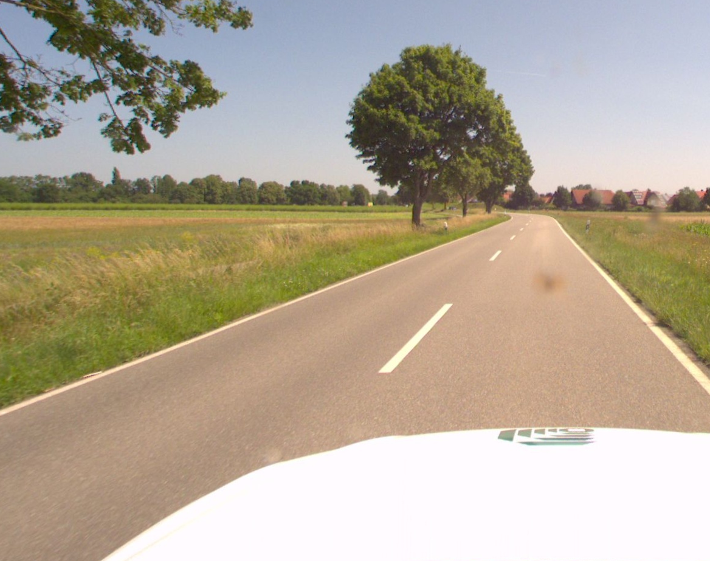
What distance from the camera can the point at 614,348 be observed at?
6.01 metres

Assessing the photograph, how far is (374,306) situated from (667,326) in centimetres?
465

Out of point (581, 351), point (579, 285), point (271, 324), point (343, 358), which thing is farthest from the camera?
point (579, 285)

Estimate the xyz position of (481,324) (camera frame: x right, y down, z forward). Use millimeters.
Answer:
(1685, 605, 7828)

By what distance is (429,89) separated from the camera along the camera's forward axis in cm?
3254

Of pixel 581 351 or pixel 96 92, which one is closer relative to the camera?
pixel 581 351

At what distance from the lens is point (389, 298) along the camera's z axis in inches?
425

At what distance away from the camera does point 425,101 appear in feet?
113

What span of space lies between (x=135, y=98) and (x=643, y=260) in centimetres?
1134

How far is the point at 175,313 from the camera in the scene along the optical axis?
27.9ft

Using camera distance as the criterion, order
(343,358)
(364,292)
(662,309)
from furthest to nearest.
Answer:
(364,292) → (662,309) → (343,358)

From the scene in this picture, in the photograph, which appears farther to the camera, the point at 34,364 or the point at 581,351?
the point at 34,364

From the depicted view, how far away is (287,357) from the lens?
6.85 metres

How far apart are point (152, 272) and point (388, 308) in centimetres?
454

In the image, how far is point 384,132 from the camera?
1292 inches

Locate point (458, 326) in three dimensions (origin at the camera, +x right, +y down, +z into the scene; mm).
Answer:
(1370, 607, 7793)

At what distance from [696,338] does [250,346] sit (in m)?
5.06

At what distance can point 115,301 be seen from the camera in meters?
10.5

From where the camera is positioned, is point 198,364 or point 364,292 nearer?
point 198,364

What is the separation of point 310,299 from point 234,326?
235 centimetres

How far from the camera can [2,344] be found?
28.3ft

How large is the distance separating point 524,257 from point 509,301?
29.3 ft

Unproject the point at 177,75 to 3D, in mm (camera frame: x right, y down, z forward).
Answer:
(-3081, -3764, 11951)
